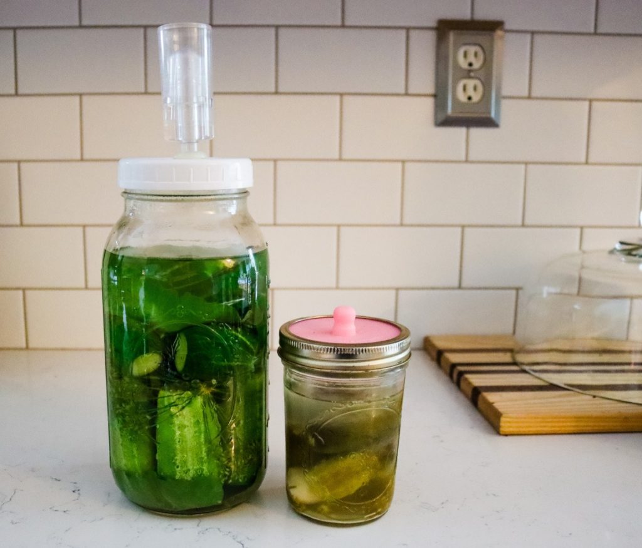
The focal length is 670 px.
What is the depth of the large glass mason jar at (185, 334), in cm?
55.8
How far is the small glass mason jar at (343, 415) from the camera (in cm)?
55.4
